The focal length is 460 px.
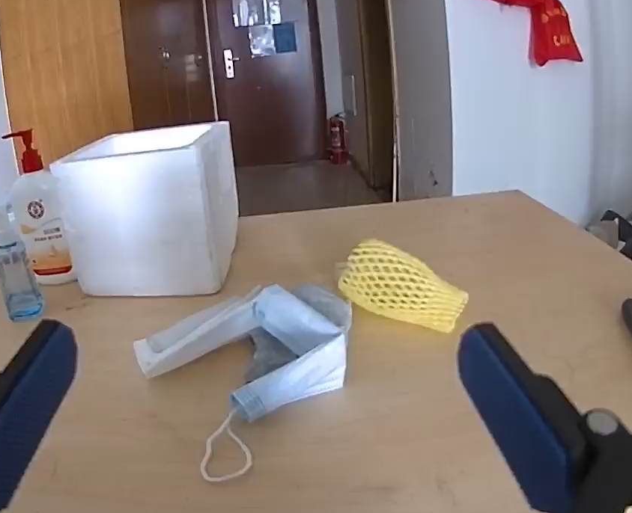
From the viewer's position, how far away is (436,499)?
234 millimetres

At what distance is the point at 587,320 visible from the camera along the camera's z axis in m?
0.374

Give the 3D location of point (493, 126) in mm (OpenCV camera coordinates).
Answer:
(724, -496, 1693)

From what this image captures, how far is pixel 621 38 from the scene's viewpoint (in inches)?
62.13

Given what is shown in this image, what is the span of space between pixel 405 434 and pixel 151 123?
197.2cm

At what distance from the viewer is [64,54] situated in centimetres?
150.4

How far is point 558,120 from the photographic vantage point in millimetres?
1707

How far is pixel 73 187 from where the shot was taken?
425mm

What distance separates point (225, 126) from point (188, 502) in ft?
1.433

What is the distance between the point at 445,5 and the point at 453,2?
0.035m

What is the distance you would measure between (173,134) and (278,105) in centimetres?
368.1

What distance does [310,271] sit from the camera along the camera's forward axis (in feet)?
1.719

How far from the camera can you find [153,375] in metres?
0.344

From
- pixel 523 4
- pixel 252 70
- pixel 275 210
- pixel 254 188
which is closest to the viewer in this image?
pixel 523 4

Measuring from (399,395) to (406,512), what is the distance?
4.14 inches

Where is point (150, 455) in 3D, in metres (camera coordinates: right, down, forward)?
(-0.106, 0.137, 0.273)

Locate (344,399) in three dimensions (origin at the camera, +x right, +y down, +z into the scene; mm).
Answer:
(22, 105, 324)

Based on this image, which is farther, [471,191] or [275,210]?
[275,210]

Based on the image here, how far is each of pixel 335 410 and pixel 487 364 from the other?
0.235m

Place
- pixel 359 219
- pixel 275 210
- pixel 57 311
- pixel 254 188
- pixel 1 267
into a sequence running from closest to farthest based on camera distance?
pixel 1 267
pixel 57 311
pixel 359 219
pixel 275 210
pixel 254 188

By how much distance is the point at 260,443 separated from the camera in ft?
0.940

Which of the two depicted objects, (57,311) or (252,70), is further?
(252,70)

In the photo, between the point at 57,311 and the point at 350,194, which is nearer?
the point at 57,311
